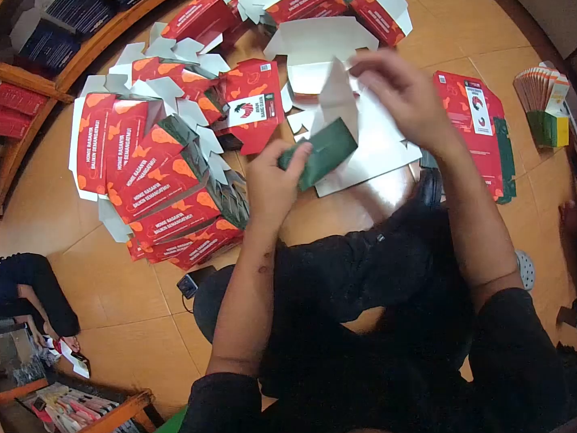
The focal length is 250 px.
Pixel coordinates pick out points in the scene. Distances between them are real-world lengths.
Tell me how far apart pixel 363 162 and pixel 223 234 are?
0.354 m

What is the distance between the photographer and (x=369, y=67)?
0.724 feet

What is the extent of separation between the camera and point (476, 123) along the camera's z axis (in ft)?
1.641

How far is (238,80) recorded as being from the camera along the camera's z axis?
0.532 metres

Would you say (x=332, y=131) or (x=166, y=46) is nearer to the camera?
(x=332, y=131)

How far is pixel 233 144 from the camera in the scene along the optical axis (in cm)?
58.2

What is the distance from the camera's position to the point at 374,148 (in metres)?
0.546

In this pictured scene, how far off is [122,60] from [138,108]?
0.296m

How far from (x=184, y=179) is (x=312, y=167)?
199 millimetres

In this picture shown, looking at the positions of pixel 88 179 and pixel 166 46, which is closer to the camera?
pixel 88 179

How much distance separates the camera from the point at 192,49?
1.448 feet

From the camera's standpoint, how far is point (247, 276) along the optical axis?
0.332 meters

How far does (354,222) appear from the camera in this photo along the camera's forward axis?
58.6cm

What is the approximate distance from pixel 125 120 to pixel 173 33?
1.072 feet

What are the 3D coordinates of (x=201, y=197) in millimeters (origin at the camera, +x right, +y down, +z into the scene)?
(-140, -30, 384)

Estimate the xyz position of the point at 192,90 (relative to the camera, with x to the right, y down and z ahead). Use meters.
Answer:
(-0.180, -0.241, 0.405)

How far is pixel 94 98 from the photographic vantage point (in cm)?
26.9

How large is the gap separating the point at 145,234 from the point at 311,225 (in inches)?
14.72

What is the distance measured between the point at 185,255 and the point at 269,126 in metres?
0.325

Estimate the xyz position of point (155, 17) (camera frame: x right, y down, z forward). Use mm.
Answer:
(-599, -921, 743)
